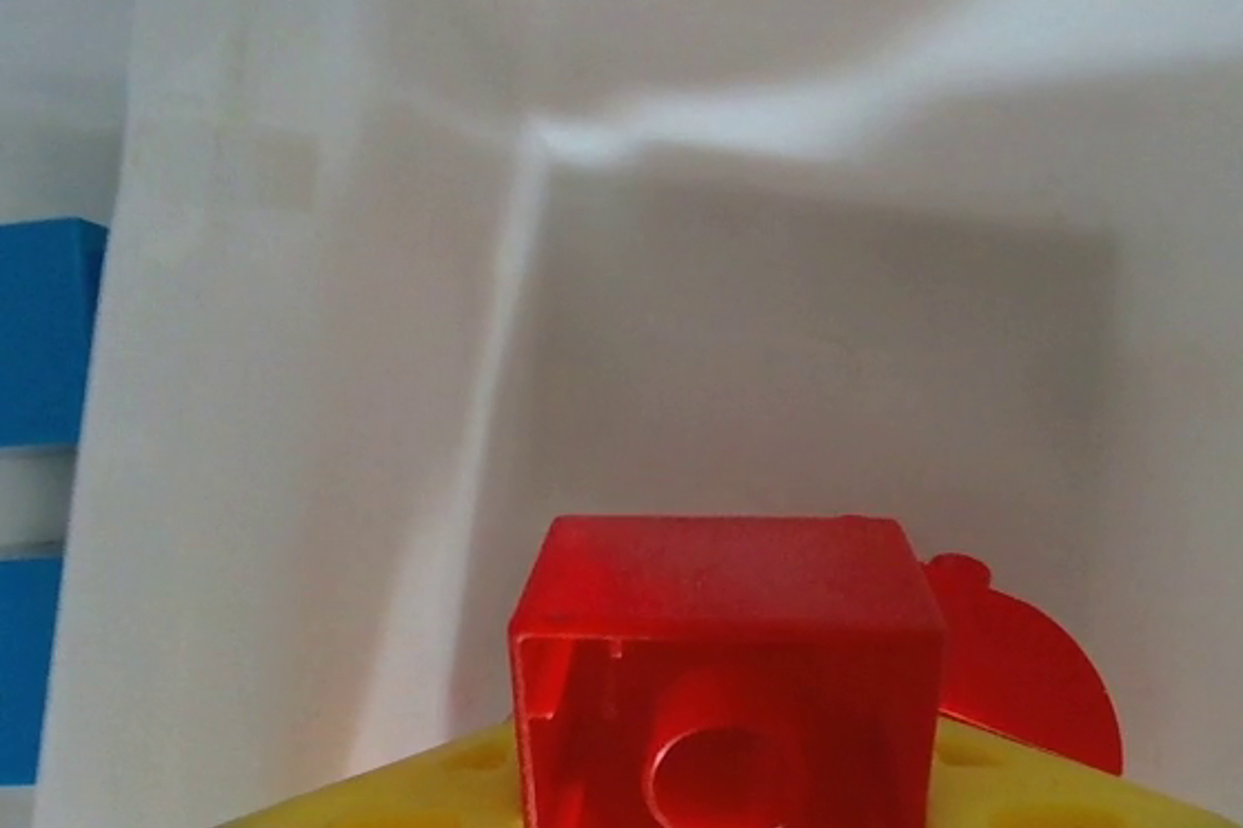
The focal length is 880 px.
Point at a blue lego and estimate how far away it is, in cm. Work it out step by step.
Position in the image: (52, 263)
Endpoints: (53, 220), (53, 445)
Span in pixels = 445 - 220 = 225 px
Actual span: about 3.2 cm
Depth = focal length * actual span / span in pixels = 880 * 3.2 / 225 = 12.5 cm
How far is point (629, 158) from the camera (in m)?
0.136
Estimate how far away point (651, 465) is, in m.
0.150
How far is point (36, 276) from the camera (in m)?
0.121
